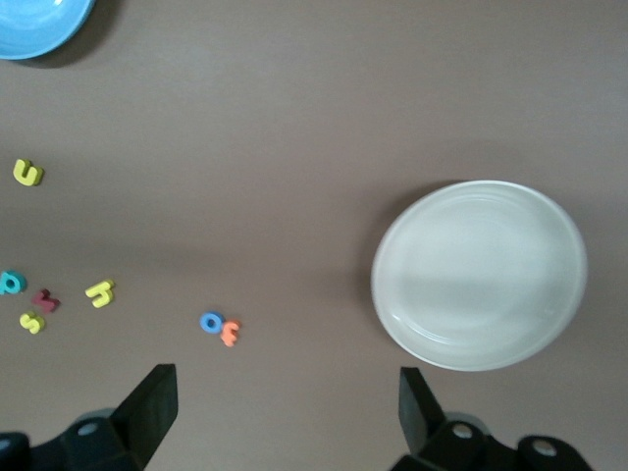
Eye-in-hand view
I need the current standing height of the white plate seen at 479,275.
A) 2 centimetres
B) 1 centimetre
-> A) 2 centimetres
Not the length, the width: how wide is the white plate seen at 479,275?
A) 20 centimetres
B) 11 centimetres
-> A) 20 centimetres
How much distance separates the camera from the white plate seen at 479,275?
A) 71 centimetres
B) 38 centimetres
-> B) 38 centimetres
